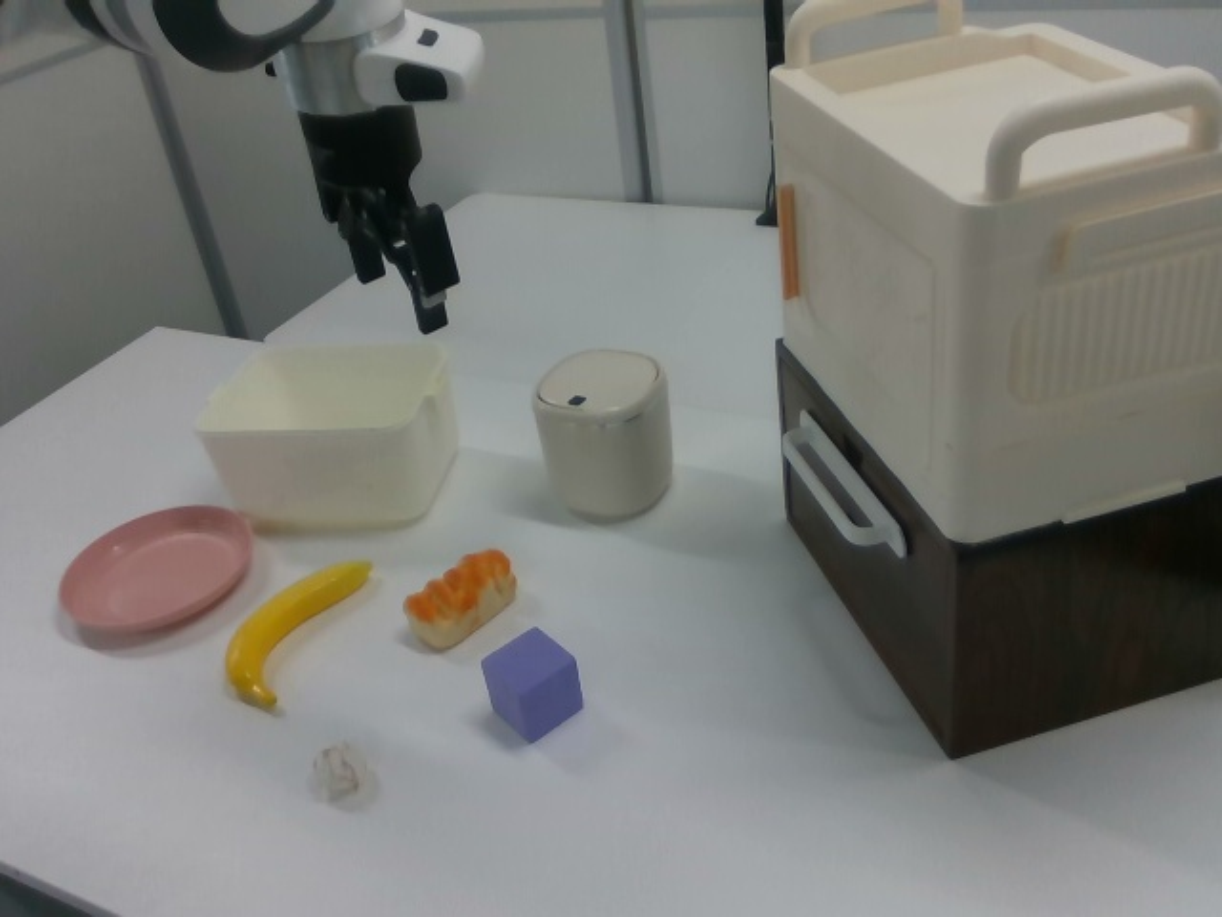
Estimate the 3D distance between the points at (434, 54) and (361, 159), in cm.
8.6
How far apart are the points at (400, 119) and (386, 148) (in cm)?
2.0
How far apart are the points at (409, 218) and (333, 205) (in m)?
0.131
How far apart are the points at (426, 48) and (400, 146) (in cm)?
7.1
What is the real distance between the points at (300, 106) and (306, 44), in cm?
4.5
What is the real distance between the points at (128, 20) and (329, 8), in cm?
11.2
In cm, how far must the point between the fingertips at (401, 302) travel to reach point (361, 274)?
4.5
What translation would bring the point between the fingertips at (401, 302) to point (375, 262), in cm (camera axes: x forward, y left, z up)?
2.0, 2.4, 3.4
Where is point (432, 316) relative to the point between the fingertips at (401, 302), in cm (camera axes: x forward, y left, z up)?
-4.8, -3.0, -1.6
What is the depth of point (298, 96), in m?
0.730
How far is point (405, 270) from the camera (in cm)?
80.6
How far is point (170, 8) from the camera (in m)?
0.605
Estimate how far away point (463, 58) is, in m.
0.724
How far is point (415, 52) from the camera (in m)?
0.715
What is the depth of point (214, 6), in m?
0.608
